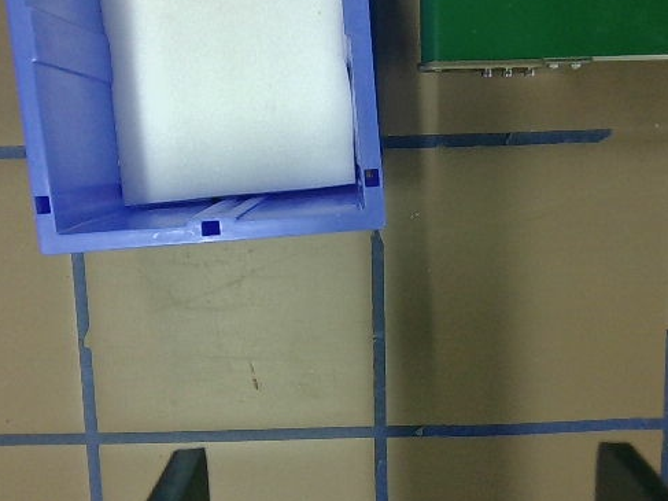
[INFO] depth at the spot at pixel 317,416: 54 cm.
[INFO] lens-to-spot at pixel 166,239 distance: 37 cm.
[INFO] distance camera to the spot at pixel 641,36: 41 cm.
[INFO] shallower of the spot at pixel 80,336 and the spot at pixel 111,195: The spot at pixel 111,195.
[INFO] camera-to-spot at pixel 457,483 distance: 55 cm.
